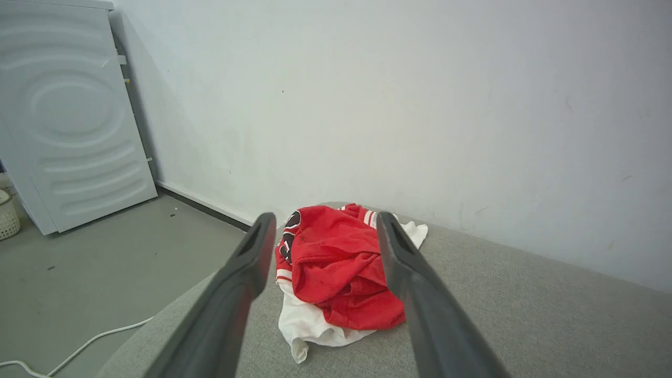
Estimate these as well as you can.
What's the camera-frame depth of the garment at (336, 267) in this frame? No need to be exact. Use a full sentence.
By my estimate, the garment at (336, 267) is 293mm from the camera.
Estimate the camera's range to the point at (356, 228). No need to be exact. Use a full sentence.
Seen from the camera, the point at (356, 228) lies at a depth of 396mm.
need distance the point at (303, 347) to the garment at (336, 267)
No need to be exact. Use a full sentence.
The Euclidean distance from the point at (303, 347) to the garment at (336, 267) measures 86mm.
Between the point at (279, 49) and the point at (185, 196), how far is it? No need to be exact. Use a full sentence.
In the real scene, the point at (185, 196) and the point at (279, 49) are separated by 1047mm, point to point.
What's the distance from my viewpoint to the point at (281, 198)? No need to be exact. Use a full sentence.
The camera's distance to the point at (281, 198) comes out to 949mm.
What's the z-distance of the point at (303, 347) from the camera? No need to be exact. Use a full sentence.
Looking through the camera, the point at (303, 347) is about 265mm away.
